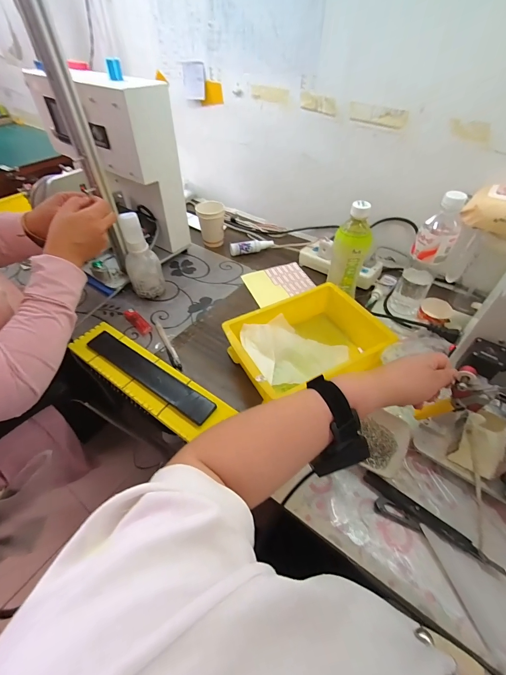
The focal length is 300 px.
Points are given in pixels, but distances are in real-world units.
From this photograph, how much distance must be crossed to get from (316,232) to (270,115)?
0.952 ft

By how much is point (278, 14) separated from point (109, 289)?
636 millimetres

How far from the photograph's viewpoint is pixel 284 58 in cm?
60.3

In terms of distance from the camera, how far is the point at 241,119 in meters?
0.751

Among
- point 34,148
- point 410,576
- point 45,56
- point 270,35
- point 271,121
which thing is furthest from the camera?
point 34,148

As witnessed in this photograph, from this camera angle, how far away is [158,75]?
0.807 metres

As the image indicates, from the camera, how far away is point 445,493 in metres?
0.391

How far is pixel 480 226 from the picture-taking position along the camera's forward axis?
1.636 ft

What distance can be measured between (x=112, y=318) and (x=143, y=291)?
0.086 metres

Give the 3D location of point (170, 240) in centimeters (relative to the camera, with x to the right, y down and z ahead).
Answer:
(-20.0, -23.5, 72.2)

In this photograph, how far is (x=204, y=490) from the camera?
0.733 ft

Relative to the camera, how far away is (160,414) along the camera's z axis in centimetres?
46.5

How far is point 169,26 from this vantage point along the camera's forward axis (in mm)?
715

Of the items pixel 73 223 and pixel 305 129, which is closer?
pixel 73 223

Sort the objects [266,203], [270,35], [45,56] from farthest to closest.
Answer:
[266,203]
[270,35]
[45,56]

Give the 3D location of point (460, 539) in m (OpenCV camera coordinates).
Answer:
(0.250, 0.243, 0.360)

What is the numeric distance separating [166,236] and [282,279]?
0.973 feet

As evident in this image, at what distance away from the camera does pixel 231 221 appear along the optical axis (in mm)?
878

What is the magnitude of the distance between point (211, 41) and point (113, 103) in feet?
1.113

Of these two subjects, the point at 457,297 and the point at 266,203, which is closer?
the point at 457,297

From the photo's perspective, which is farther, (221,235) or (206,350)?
(221,235)

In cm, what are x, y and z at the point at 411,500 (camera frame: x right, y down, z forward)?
(20.5, 21.0, 38.8)

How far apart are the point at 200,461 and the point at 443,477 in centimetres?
33.7
